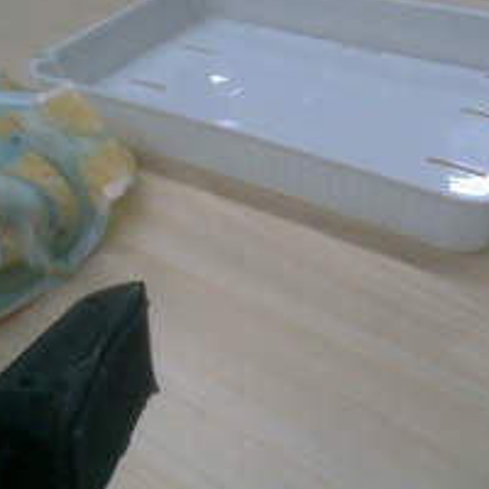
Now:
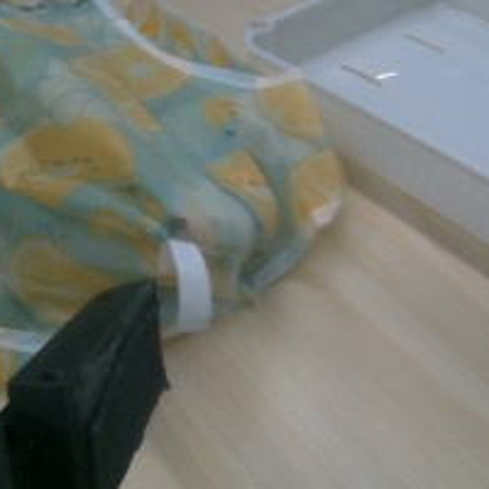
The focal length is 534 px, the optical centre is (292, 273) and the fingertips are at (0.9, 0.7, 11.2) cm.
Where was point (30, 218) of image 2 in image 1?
out of view
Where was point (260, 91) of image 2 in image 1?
[42, 105]
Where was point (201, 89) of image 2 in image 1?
out of view
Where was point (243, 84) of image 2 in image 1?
[25, 101]
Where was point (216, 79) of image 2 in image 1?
out of view
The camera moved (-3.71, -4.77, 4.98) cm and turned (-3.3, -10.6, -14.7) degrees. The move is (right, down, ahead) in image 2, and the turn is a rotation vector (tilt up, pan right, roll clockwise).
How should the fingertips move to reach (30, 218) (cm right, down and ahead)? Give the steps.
In image 1: out of view, so can't triangulate
Depth ≈ 19.8 cm
Right of the camera = (x - centre x) * depth / focal length = (30 - 292) * 19.8 / 534 = -9.7 cm
Down from the camera = (y - centre y) * depth / focal length = (218 - 273) * 19.8 / 534 = -2.0 cm
Offset = (right, down, depth) - fingertips = (-9.7, -2.0, 19.8) - (0.9, 0.7, 11.2) = (-10.6, -2.7, 8.6) cm
Between the fingers? no
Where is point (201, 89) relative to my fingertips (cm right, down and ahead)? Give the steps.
In image 1: out of view, so can't triangulate
Depth ≈ 22.2 cm
Right of the camera = (x - centre x) * depth / focal length = (201 - 292) * 22.2 / 534 = -3.8 cm
Down from the camera = (y - centre y) * depth / focal length = (89 - 273) * 22.2 / 534 = -7.6 cm
Offset = (right, down, depth) - fingertips = (-3.8, -7.6, 22.2) - (0.9, 0.7, 11.2) = (-4.7, -8.3, 11.0) cm
Between the fingers? no
